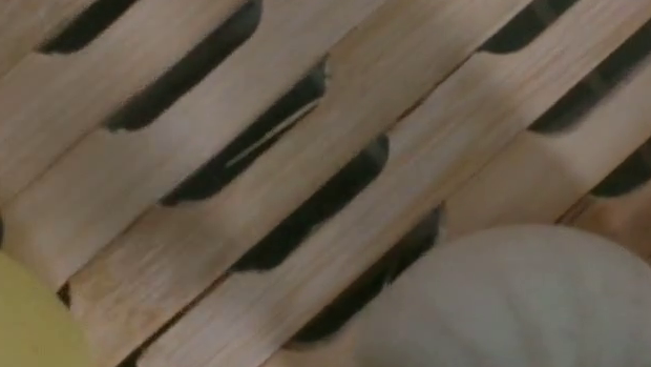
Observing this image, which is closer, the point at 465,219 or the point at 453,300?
the point at 453,300

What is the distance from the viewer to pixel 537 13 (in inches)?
5.94

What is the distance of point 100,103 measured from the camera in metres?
0.15

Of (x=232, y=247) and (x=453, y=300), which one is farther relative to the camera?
(x=232, y=247)

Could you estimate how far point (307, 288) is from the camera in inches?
6.05

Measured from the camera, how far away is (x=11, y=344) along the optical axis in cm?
12.8

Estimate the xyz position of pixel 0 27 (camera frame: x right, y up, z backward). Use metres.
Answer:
(-0.048, 0.023, -0.154)

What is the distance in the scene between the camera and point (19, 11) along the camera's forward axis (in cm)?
15.4

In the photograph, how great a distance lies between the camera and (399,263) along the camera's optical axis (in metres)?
0.15

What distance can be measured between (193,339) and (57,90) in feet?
0.14

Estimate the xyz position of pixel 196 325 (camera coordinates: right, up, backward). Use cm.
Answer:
(-2.0, -2.2, -15.5)

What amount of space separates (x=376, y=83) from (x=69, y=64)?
0.05m

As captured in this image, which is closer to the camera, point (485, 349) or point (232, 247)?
point (485, 349)

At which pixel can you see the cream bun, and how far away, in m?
[521,326], 0.116 m

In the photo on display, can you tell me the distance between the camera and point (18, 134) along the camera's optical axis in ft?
0.51

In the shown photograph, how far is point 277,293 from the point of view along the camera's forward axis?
0.15 metres

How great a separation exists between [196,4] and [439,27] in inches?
1.48
